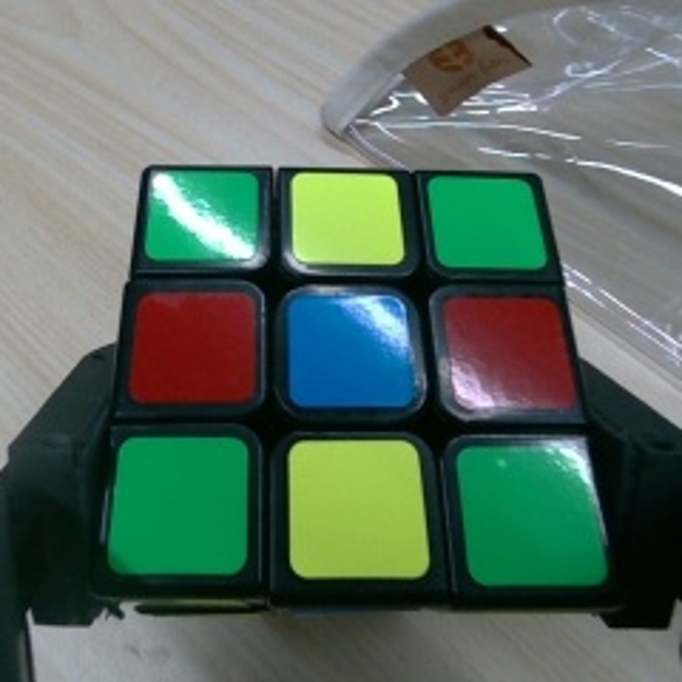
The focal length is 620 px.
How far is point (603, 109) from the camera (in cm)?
18.6
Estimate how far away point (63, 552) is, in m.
0.063
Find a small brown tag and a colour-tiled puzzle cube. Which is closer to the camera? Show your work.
Small brown tag: at (461, 66), depth ≈ 16.2 cm
Colour-tiled puzzle cube: at (350, 376), depth ≈ 6.3 cm
Depths: 6.3 < 16.2
Closer to the camera: colour-tiled puzzle cube
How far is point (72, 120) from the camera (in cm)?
20.1
